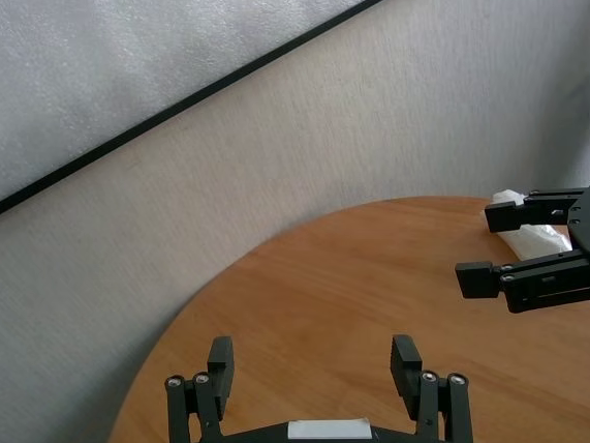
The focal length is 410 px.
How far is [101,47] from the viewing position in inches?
16.28

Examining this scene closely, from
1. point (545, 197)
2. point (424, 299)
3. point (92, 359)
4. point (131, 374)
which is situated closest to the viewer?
point (545, 197)

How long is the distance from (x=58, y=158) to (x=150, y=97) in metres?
0.118

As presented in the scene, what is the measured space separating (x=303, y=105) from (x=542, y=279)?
1.528ft

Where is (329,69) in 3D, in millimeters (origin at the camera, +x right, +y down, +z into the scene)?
(50, -221, 600)

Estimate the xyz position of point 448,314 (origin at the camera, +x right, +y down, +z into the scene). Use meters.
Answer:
(0.160, 0.096, 0.422)

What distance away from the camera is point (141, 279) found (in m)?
0.545

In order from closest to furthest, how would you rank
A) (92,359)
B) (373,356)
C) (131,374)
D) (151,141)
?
(373,356), (151,141), (92,359), (131,374)

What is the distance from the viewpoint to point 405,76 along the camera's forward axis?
2.250 ft

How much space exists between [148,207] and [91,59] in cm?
18.3

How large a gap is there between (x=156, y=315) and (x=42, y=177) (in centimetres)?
24.8

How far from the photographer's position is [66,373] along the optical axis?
0.528 meters

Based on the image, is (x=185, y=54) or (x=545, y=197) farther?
(x=185, y=54)

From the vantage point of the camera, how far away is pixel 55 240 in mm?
469

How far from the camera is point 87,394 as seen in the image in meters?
0.554

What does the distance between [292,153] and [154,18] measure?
0.856 feet

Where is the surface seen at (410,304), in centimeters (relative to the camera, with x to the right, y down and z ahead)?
(12.8, 9.2, 44.8)

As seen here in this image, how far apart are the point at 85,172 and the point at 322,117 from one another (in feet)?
1.121

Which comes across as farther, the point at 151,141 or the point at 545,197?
the point at 151,141

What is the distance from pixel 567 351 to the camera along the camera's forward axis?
352 millimetres

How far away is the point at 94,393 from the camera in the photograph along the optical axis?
56.0cm

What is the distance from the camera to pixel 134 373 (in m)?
0.586

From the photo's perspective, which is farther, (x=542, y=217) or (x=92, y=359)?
(x=92, y=359)
